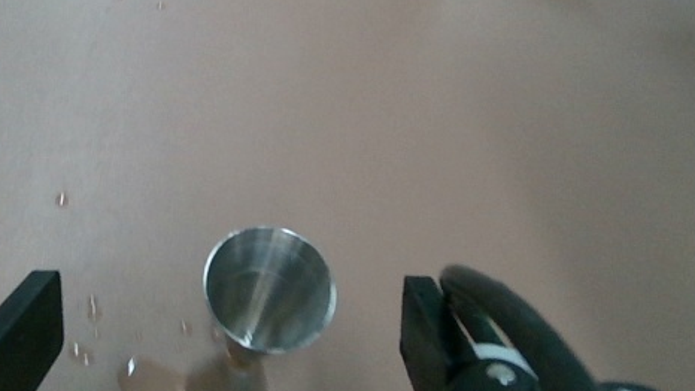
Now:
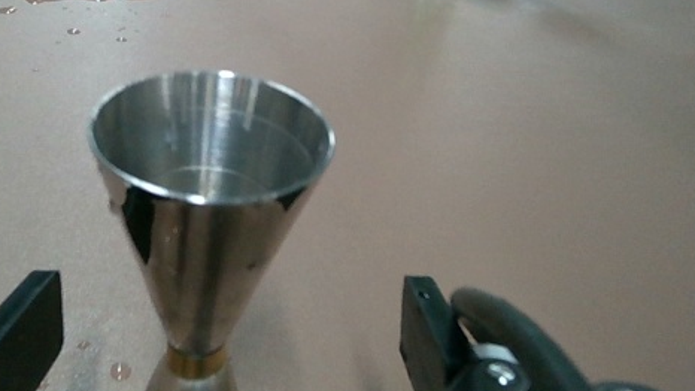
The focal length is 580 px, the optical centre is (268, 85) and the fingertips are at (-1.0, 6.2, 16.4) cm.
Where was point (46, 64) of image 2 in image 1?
[101, 39]
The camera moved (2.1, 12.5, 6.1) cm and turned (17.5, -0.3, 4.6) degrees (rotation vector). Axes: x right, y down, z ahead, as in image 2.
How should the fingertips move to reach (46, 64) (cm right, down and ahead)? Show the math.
Match in image 1: (101, 39)
Lens distortion: small
Without the rotation = (101, 39) rotated by (-17.5, 0.3, -4.6) degrees = (104, 232)
Parallax in y = 232 - 64 = 168 px
Pixels from centre = 232 - 85 = 147 px
Depth = (focal length · move down - pixels from centre · move ahead) / parallax = (580 · 12.5 - 147 · 6.1) / 168 = (7250 - 896.7) / 168 = 6353.3 / 168 = 37.8 cm
Right of the camera = (x - centre x) · depth / focal length = (46 - 268) · 37.8 / 580 = -14.5 cm
Down from the camera = (y - centre y) · depth / focal length = (64 - 85) · 37.8 / 580 = -1.4 cm
Offset = (right, down, depth) - fingertips = (-14.5, -1.4, 37.8) - (-1.0, 6.2, 16.4) = (-13.5, -7.6, 21.4) cm
Would the fingertips close on that exact spot? no
